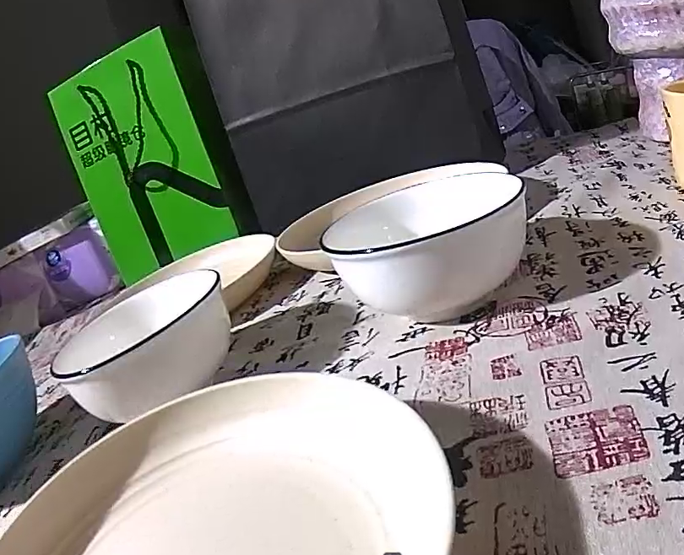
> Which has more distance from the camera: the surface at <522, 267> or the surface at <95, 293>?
Ranking the surface at <95, 293> and the surface at <522, 267> by depth, the farther comes out as the surface at <95, 293>.
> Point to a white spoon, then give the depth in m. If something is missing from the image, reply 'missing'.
missing
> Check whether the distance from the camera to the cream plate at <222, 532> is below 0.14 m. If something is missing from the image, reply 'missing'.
no
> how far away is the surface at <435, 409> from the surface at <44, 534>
The distance from the surface at <44, 534> to the surface at <435, 409> is 0.173 m.
